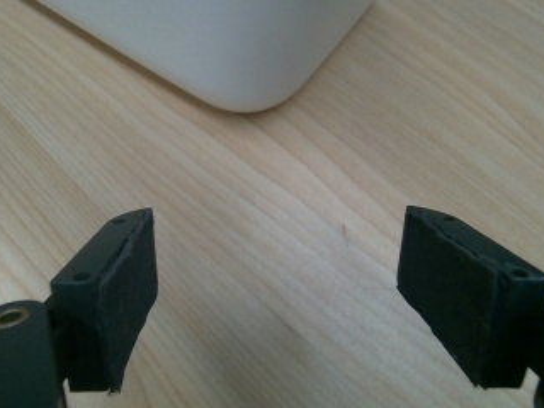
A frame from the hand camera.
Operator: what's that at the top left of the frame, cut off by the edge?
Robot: It's a smooth pale grey or white object with a rounded corner, possibly a container, but too little of it shows to be sure.
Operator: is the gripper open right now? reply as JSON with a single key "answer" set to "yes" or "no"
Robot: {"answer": "yes"}
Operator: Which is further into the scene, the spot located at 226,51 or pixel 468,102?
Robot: Pixel 468,102
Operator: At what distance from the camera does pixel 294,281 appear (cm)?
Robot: 14.6 cm
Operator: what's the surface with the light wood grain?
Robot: It looks like a wooden or wood-look tabletop or similar flat surface.
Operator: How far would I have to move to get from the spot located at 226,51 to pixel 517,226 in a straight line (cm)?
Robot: 15.5 cm
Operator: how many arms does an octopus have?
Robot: An octopus has eight arms.
